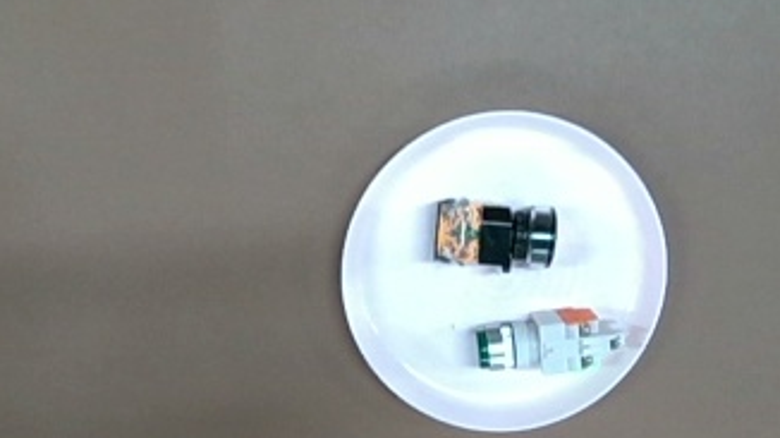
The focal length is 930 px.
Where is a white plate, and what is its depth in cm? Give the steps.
Position in the image: (417, 307)
Endpoints: (343, 270), (666, 270)
Apparent size = 666 − 343 = 323 px
Physical size ≈ 18.6 cm
Distance from the camera = focal length × physical size / apparent size = 930 × 18.6 / 323 = 53.6 cm
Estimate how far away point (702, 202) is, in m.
0.534
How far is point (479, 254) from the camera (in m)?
0.515
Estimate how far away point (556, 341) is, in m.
0.517
